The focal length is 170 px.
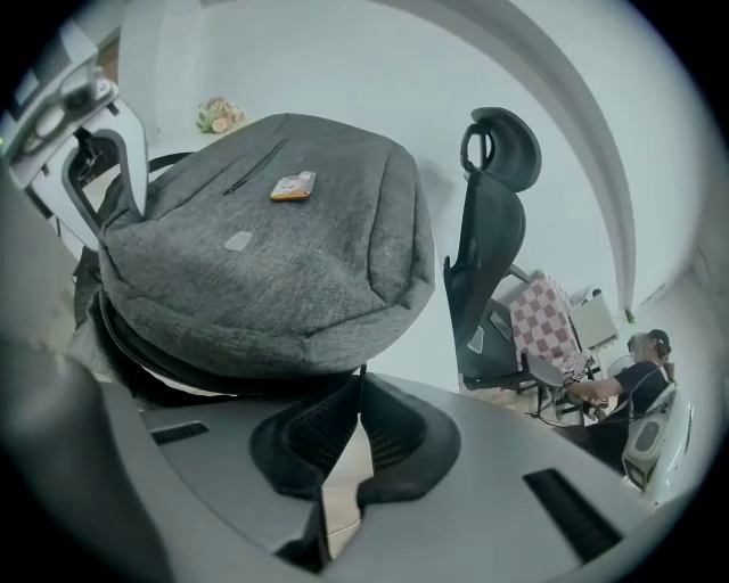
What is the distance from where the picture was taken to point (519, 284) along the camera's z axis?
1006mm

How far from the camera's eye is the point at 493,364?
2.074 ft

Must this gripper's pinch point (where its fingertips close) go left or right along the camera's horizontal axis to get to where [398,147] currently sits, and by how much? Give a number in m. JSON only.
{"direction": "right", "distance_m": 0.067}

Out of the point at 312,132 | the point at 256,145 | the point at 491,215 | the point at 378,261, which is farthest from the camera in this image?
the point at 491,215

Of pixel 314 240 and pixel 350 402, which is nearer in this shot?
pixel 350 402

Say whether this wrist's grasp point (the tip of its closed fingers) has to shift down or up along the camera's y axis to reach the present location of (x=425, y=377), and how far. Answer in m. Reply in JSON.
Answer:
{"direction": "down", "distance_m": 0.033}

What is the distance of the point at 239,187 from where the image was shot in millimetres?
152

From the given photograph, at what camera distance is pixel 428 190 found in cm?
68.4

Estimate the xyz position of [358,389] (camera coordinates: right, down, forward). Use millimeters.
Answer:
(-3, 63, 97)

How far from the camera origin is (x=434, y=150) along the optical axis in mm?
550

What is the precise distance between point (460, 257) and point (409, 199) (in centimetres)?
63.8

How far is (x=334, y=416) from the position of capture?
0.076m

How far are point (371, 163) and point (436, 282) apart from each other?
18.3 cm

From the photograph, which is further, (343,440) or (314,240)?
(314,240)

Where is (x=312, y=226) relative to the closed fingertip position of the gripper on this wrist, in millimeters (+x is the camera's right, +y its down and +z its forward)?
(-36, -107, 35)

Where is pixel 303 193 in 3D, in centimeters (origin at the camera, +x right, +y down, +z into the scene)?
(-5.9, -9.6, 15.5)

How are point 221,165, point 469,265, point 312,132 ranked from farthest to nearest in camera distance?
point 469,265 → point 312,132 → point 221,165

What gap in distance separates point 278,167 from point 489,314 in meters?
1.048

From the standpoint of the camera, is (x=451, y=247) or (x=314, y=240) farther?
(x=451, y=247)

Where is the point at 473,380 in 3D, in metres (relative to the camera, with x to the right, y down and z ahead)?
(0.455, 0.381, 0.587)

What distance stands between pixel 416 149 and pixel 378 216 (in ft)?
2.186

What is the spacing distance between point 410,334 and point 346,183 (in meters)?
0.175

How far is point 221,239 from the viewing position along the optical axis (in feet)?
0.363

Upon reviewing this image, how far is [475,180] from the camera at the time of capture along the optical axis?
13.37 inches

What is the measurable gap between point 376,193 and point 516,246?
253 millimetres

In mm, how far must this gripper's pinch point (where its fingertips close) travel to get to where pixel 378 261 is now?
81

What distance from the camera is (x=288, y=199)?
0.152 meters
